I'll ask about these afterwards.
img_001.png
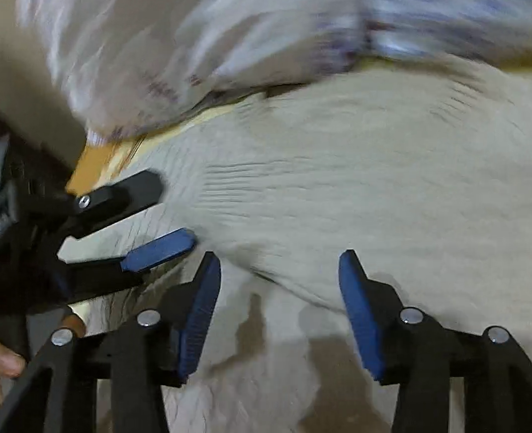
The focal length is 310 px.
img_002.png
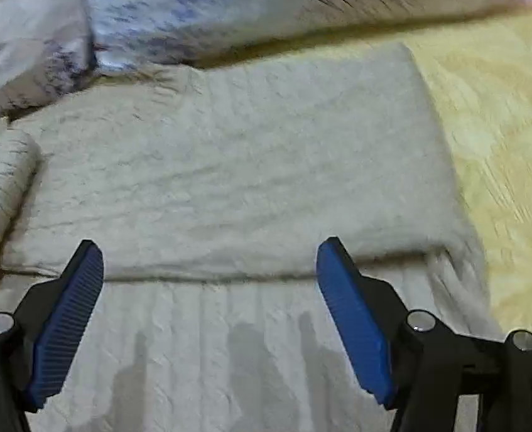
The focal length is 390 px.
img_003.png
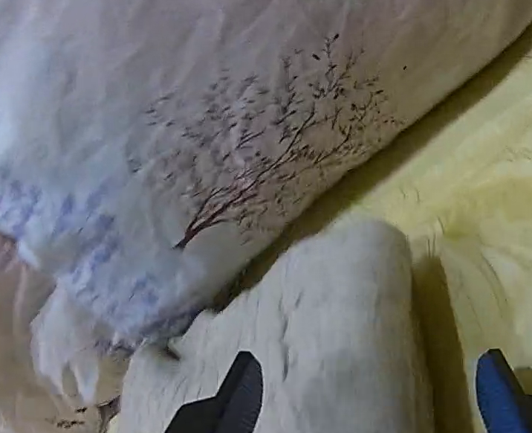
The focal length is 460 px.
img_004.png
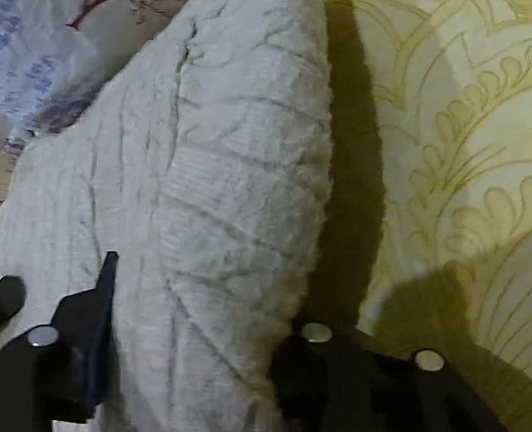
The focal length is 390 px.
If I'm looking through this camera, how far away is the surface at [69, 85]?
21.2 centimeters

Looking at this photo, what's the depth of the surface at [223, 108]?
9.6 centimeters

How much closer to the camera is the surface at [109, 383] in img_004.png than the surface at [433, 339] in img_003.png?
7.7 centimeters

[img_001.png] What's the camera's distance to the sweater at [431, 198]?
13.9 centimeters

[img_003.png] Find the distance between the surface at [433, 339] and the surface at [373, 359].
3.1 centimeters

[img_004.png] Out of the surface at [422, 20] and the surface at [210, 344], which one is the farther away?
The surface at [422, 20]

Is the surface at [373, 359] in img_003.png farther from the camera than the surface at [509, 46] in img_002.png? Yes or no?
No

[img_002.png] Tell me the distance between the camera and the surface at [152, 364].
16.9 centimeters

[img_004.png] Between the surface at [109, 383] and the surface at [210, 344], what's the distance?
2.6 centimeters

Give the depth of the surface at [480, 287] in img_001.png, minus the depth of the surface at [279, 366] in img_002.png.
-5.7 centimeters

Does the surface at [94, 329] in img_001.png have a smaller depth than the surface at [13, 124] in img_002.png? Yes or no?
Yes

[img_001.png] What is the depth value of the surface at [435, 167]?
14.6 centimeters

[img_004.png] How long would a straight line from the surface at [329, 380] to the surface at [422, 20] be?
10.8 centimeters

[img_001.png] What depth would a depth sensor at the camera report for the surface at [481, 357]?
6.1 centimeters

